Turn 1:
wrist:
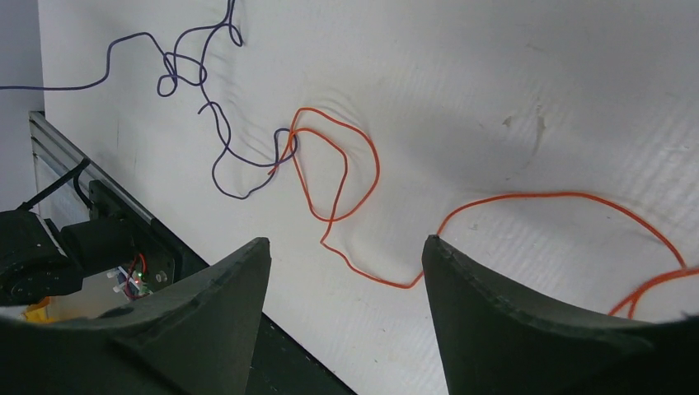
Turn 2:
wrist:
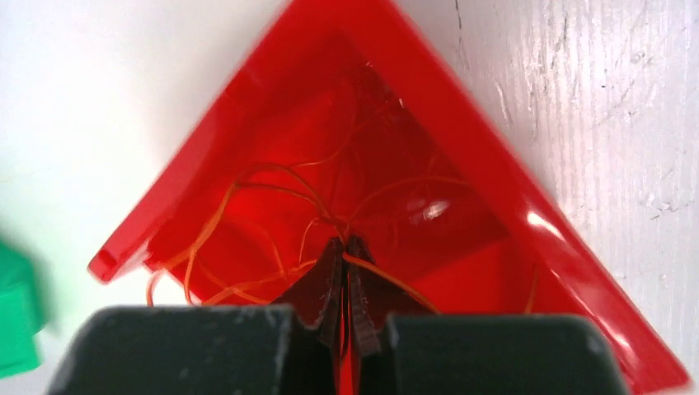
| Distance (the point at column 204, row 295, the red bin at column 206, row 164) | 9.7 centimeters |
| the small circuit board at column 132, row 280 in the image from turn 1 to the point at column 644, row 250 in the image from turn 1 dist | 51.8 centimeters |
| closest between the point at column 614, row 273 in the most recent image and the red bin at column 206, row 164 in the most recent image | the red bin at column 206, row 164 in the most recent image |
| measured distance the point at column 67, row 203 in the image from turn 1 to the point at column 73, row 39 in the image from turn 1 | 26.0 centimeters |
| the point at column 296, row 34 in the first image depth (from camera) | 24.6 centimeters |
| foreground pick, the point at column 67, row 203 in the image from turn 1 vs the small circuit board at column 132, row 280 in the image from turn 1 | the small circuit board at column 132, row 280 in the image from turn 1 |
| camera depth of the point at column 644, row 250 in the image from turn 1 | 16.4 centimeters |
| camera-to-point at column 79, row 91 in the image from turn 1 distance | 44.8 centimeters |
